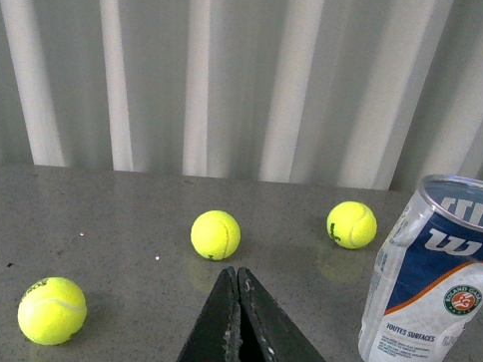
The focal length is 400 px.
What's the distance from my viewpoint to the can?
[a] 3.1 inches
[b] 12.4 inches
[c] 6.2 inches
[b]
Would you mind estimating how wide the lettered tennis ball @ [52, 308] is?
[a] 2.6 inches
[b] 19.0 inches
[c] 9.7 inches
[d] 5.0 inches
[a]
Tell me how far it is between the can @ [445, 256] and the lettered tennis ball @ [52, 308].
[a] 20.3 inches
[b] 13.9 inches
[b]
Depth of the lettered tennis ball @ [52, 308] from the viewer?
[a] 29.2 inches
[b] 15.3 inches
[b]
